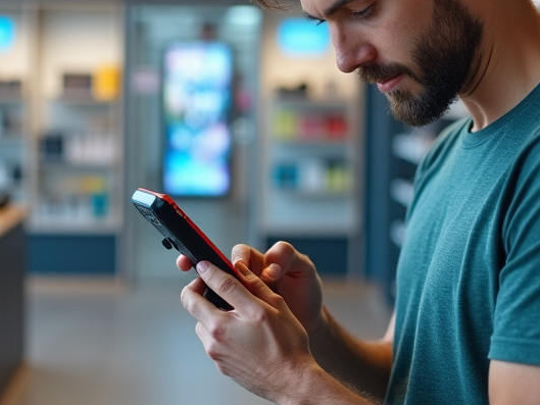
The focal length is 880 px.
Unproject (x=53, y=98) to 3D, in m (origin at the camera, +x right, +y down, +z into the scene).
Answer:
(-1.91, -0.93, 7.86)

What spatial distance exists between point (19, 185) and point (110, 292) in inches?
50.3

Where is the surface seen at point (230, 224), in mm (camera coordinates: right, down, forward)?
(-368, 204, 8279)

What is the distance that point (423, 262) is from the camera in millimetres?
1359

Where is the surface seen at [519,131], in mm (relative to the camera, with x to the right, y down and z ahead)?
(326, -93, 1138)

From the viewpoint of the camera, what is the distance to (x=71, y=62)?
317 inches

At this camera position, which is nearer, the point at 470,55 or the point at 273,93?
the point at 470,55

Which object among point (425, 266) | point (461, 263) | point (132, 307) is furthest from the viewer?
point (132, 307)

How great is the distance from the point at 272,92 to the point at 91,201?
189 centimetres

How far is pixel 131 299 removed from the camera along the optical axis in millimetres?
7507

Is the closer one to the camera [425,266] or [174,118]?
[425,266]

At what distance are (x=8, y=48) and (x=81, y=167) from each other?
124 cm

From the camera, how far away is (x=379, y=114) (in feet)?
24.3

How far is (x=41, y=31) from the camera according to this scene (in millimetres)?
7978

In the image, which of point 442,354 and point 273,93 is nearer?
point 442,354

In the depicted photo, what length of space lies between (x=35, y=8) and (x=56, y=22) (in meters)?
0.31

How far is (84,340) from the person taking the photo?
625 cm

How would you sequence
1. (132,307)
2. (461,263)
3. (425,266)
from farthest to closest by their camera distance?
(132,307)
(425,266)
(461,263)

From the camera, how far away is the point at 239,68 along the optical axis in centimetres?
810

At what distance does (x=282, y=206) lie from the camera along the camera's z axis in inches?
319

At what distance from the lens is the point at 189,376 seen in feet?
17.9

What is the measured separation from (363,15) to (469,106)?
21 cm

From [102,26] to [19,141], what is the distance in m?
1.28
